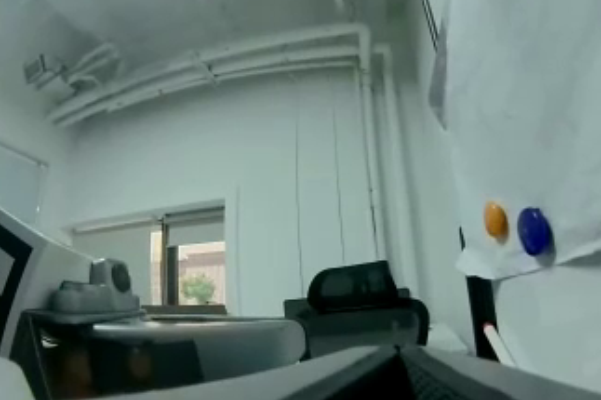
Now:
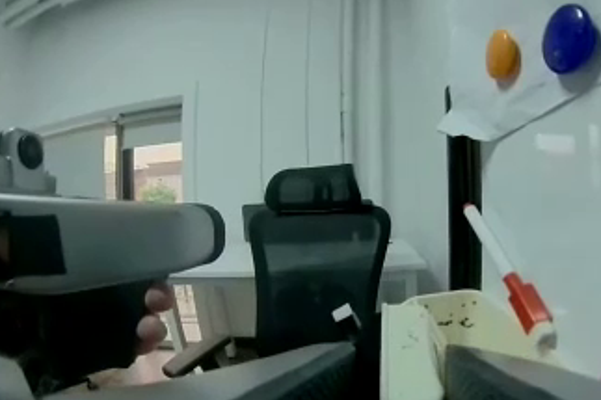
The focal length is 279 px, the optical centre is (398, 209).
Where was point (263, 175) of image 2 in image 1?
[303, 271]
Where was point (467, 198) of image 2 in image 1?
[486, 318]
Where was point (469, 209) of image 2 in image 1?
[488, 328]
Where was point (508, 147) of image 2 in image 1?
[509, 287]
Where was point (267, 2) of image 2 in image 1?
[295, 111]
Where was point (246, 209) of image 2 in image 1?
[288, 304]
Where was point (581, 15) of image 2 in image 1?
[539, 217]
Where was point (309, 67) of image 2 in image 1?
[338, 168]
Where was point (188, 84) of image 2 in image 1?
[229, 188]
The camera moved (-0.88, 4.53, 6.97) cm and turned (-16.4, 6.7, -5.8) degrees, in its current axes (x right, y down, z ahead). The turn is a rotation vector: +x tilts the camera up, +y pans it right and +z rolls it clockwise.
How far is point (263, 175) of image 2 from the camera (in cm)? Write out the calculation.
Same point in image 1: (303, 271)
Lens distortion: too large to triangulate
Depth ≈ 172.6 cm
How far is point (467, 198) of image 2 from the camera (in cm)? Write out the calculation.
Same point in image 1: (486, 318)
Lens distortion: too large to triangulate
Depth ≈ 22.3 cm
